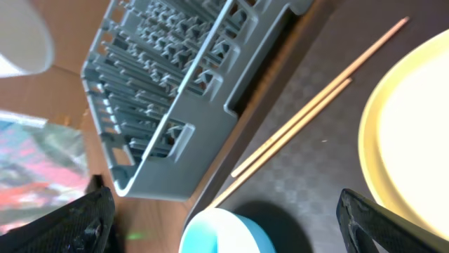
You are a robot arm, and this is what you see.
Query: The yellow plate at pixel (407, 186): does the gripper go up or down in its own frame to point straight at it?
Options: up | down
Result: down
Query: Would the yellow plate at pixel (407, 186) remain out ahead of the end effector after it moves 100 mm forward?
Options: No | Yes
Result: No
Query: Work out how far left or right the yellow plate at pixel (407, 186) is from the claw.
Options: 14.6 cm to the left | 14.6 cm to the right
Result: 14.6 cm to the right
